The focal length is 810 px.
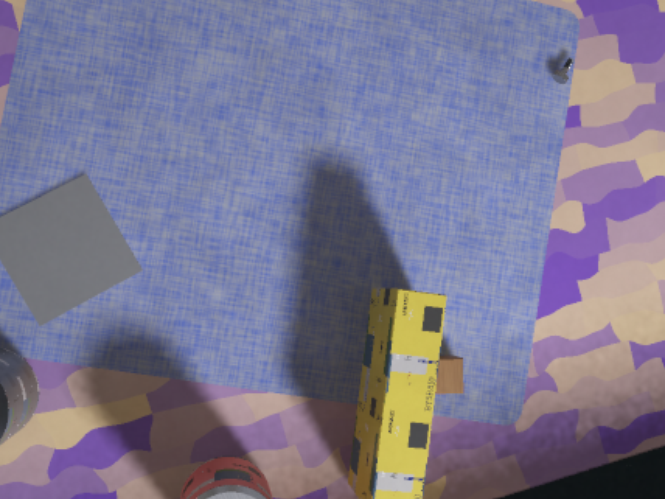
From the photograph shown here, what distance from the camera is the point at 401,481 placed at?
23.83 inches

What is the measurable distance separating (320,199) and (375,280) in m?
0.085

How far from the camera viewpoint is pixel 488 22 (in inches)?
29.03

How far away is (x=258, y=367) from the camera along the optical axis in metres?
0.692

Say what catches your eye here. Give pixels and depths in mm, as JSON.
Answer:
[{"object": "tile", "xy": [62, 249], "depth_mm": 671}]

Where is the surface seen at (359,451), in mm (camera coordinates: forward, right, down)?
(667, 23, 166)

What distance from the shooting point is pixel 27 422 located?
2.128ft

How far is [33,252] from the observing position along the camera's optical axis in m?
0.668

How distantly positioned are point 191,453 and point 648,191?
479 mm

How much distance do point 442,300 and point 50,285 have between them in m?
0.314

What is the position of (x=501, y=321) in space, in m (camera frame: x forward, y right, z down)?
(0.726, 0.153, 0.065)

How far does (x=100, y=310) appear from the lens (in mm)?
676

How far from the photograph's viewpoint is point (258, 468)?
68.2 centimetres

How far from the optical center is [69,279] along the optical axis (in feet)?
2.202
